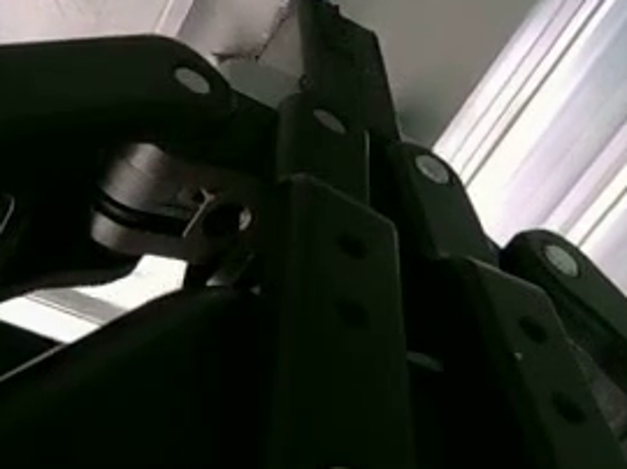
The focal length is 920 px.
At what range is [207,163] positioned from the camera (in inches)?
4.58

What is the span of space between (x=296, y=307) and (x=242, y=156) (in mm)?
40

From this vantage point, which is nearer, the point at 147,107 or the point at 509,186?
the point at 147,107

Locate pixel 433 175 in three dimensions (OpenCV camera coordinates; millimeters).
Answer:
(17, -9, 131)

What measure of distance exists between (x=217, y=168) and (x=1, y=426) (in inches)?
2.16

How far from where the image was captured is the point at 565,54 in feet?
0.74

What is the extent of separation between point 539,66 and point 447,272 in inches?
5.36

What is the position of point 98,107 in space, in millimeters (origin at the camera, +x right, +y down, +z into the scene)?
(-24, -14, 101)

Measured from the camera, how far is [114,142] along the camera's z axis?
0.345 feet

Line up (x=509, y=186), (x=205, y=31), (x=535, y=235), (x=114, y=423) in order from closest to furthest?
1. (x=114, y=423)
2. (x=535, y=235)
3. (x=205, y=31)
4. (x=509, y=186)

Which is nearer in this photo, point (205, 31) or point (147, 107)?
point (147, 107)

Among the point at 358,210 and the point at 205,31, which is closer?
the point at 358,210

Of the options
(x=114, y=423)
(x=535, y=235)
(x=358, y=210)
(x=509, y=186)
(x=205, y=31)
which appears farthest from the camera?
(x=509, y=186)

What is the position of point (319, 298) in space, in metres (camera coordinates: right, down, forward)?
(0.000, 0.006, 0.088)

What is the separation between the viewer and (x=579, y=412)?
0.300ft

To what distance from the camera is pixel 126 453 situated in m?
0.07

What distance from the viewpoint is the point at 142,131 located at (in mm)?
106

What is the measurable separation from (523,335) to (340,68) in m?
0.06

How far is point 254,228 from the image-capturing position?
11.0 cm

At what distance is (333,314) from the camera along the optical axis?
0.09m

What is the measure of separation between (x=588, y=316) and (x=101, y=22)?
0.13 m

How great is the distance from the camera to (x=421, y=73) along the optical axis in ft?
0.73
